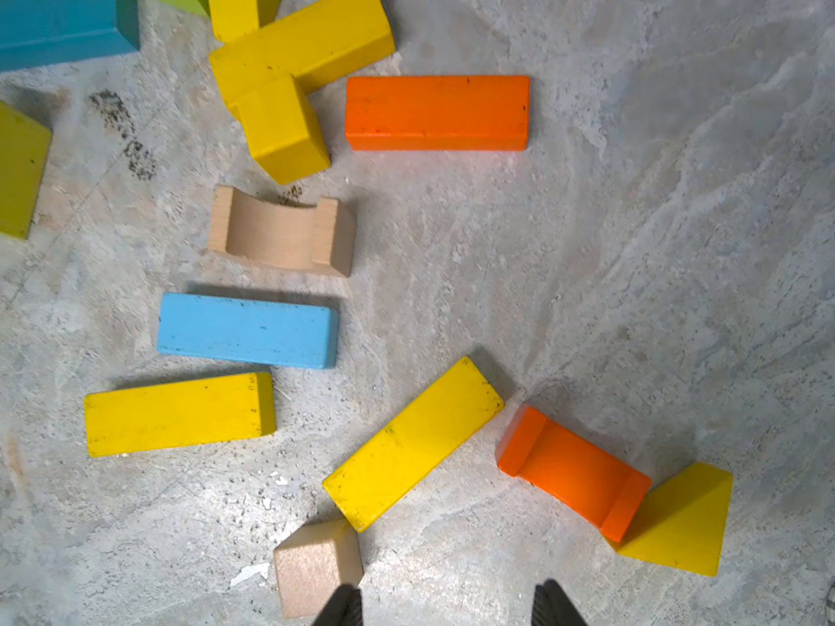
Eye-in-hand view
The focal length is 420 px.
If a horizontal line sweeps up the photo from its bottom edge, which would it touch first, the yellow bar at (x=334, y=37) or the long yellow block at (x=458, y=403)? Answer: the long yellow block
Cropping slivers off the image's upper edge, which object is lost sooner, the long yellow block at (x=458, y=403) or the yellow bar at (x=334, y=37)? Answer: the yellow bar
